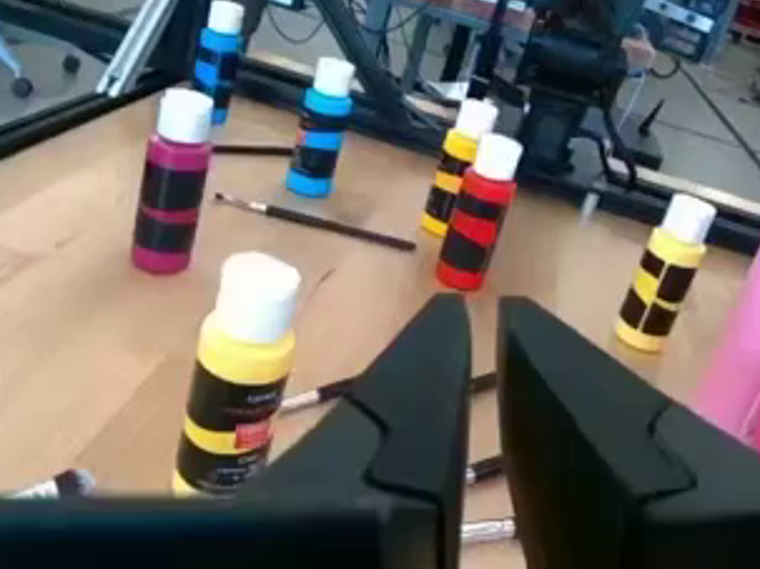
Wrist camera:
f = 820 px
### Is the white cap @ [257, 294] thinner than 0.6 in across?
no

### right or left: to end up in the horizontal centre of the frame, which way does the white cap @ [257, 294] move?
right

